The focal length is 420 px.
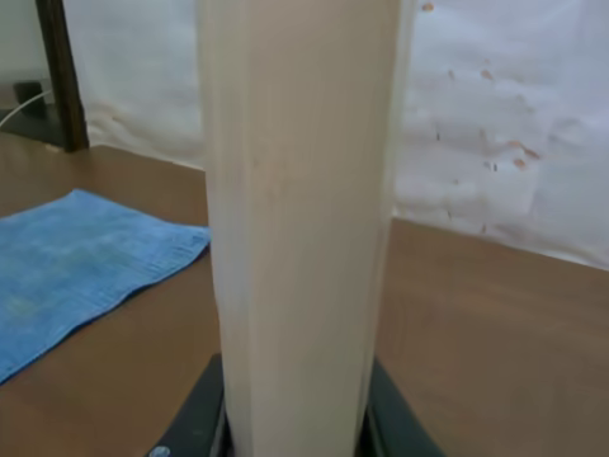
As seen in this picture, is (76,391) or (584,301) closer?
(76,391)

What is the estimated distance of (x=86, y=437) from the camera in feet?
0.864

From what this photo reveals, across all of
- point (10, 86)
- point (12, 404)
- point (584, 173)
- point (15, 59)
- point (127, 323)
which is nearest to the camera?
point (12, 404)

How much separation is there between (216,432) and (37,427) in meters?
0.273

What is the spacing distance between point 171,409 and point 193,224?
287 mm

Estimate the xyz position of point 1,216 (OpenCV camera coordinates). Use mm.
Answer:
(-418, -17, 559)

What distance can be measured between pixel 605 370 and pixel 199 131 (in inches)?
24.23

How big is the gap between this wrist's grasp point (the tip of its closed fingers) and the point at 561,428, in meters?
0.260

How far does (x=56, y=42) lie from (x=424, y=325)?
0.901 meters

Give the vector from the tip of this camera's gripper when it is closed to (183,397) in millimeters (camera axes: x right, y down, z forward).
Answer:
(-84, 85, 194)

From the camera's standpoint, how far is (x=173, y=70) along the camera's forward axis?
685mm

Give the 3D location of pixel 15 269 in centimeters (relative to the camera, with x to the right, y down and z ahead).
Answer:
(-31.0, 4.4, 43.4)

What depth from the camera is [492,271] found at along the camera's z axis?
1.426ft

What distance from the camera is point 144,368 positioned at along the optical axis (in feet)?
1.035

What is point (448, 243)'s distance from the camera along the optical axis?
486 millimetres

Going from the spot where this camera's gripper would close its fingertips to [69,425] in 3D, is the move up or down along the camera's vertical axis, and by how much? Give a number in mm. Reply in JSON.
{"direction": "down", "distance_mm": 97}

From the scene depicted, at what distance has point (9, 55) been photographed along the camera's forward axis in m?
1.396

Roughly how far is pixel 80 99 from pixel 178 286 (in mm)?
669

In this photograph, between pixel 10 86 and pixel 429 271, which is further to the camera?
pixel 10 86

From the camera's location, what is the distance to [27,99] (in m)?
1.180

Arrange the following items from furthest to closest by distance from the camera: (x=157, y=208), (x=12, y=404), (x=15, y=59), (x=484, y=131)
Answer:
(x=15, y=59) > (x=157, y=208) > (x=484, y=131) > (x=12, y=404)

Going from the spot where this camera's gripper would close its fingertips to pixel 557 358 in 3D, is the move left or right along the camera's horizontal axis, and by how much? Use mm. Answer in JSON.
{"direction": "right", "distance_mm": 199}

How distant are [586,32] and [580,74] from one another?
0.036 metres

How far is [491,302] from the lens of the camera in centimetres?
38.9

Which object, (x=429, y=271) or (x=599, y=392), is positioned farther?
(x=429, y=271)

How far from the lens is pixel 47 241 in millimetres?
488

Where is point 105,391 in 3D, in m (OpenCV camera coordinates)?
(-0.144, 0.119, 0.296)
